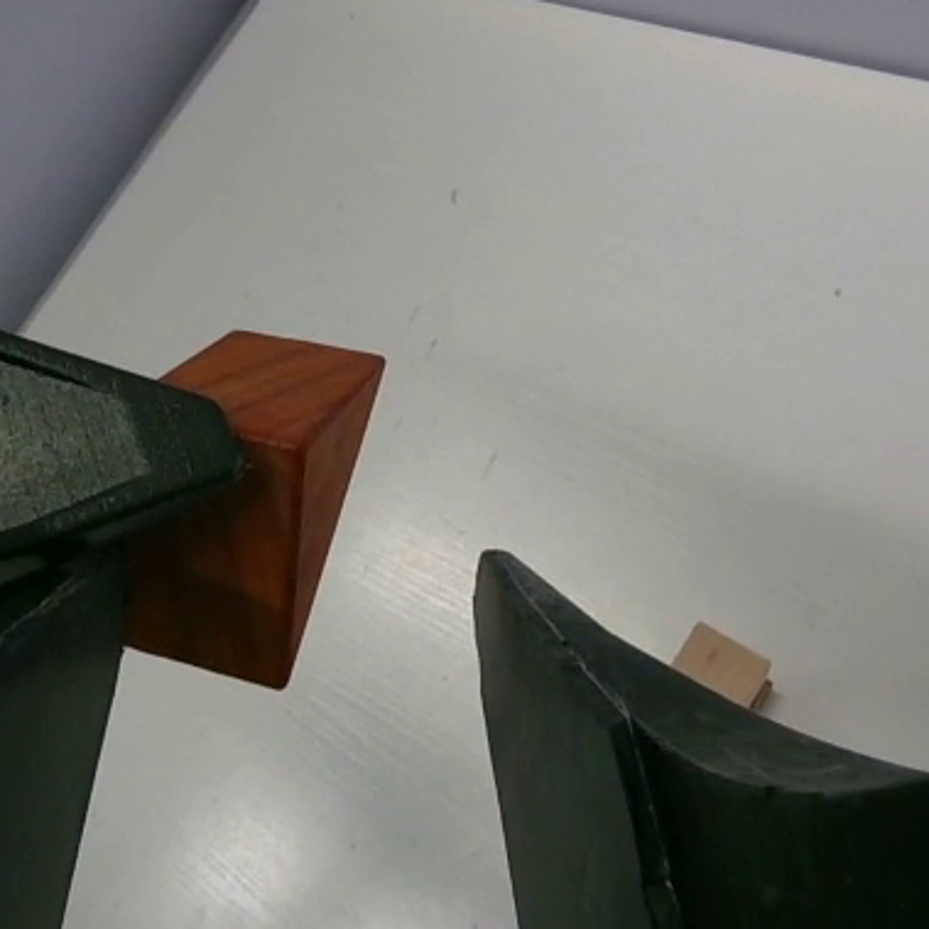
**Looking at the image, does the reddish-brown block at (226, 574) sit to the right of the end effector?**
no

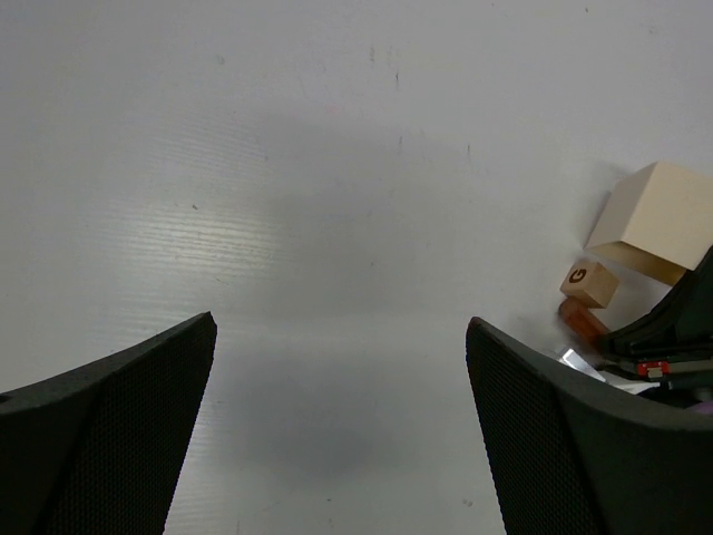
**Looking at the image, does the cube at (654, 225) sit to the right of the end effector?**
yes

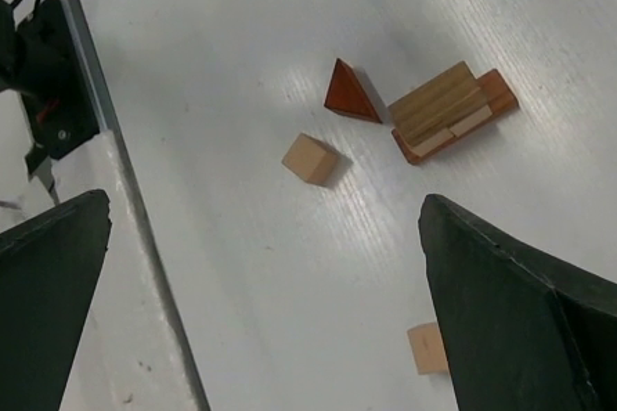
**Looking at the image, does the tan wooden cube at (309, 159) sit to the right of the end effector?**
yes

